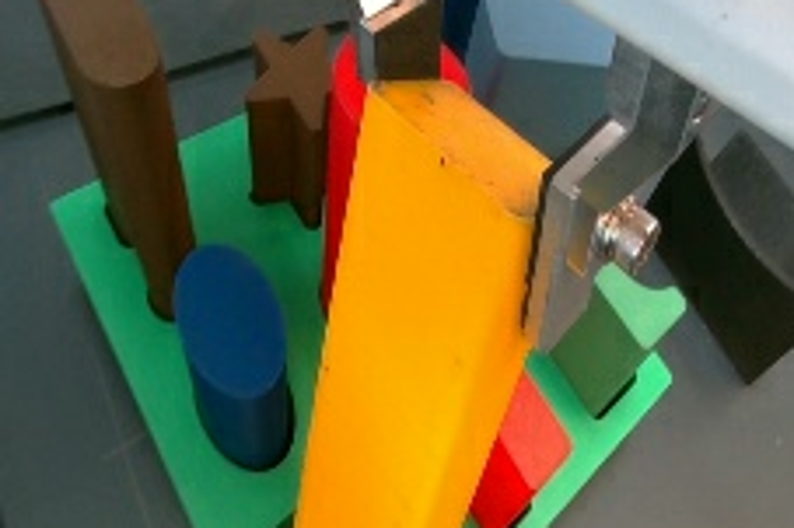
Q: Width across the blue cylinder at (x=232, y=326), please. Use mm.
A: The span of the blue cylinder at (x=232, y=326) from edge to edge is 34 millimeters.
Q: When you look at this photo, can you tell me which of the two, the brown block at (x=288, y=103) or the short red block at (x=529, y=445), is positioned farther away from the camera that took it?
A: Ranking the brown block at (x=288, y=103) and the short red block at (x=529, y=445) by depth, the farther comes out as the brown block.
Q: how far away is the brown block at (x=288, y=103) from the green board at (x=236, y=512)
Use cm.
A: The Euclidean distance from the green board at (x=236, y=512) to the brown block at (x=288, y=103) measures 14.4 centimeters.
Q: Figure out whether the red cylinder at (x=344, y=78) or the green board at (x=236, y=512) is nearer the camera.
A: Between the green board at (x=236, y=512) and the red cylinder at (x=344, y=78), the lens is nearest to the red cylinder.
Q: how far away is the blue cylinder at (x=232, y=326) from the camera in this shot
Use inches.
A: Looking through the camera, the blue cylinder at (x=232, y=326) is about 8.1 inches away.
